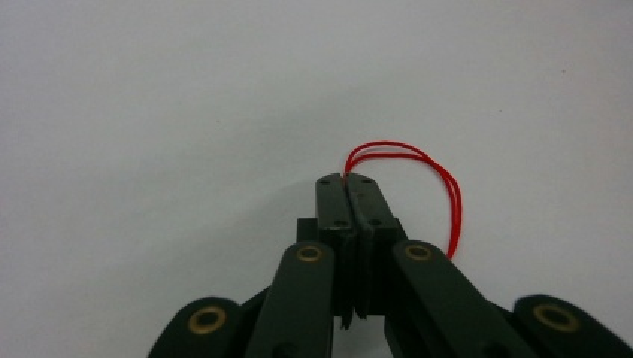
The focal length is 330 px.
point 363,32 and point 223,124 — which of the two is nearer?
point 223,124

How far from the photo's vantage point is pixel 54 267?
107mm

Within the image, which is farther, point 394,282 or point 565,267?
point 565,267

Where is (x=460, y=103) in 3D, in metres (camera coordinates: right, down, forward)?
(0.061, -0.032, 0.136)

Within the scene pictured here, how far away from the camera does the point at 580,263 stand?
10.6cm

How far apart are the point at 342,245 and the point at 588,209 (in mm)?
98

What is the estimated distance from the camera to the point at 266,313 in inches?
2.13

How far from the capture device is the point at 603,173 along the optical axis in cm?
12.0

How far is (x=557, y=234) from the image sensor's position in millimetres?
110

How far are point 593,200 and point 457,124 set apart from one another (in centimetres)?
5.4

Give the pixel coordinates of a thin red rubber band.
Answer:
[439,175]

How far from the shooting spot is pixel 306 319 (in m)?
0.05

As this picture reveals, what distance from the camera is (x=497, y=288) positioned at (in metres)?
0.10

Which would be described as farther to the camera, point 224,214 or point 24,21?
point 24,21

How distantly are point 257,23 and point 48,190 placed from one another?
4.51 inches

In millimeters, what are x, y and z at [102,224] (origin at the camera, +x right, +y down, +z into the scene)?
(-76, 16, 113)

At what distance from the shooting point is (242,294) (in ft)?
0.34

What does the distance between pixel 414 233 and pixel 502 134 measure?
0.188 ft
